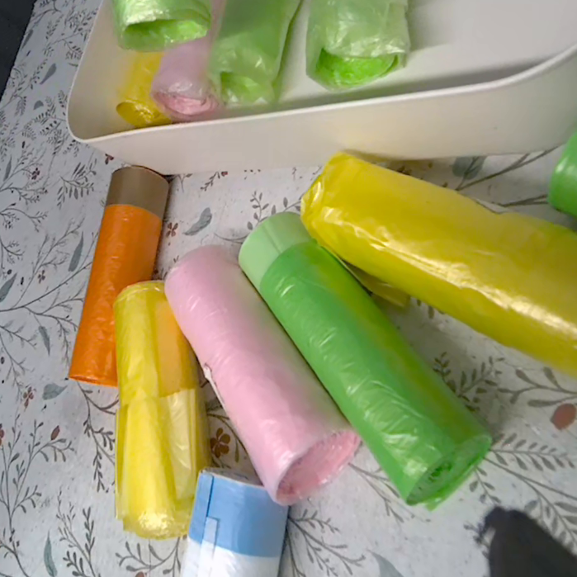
If some code reports x(the orange roll located at (134, 205)) > x(the pink roll located at (300, 439)) for this photo, which way across the image, left or right, does its x-axis run?
Answer: Left.
If I stand where the camera is, which way do I move my hand to go from the orange roll located at (134, 205) to the pink roll located at (300, 439), left or right?
Answer: Right.
If you moved straight from the lens to each object at the same pace, which trip, to the pink roll located at (300, 439) or the orange roll located at (134, 205), would be quicker?
Answer: The pink roll.
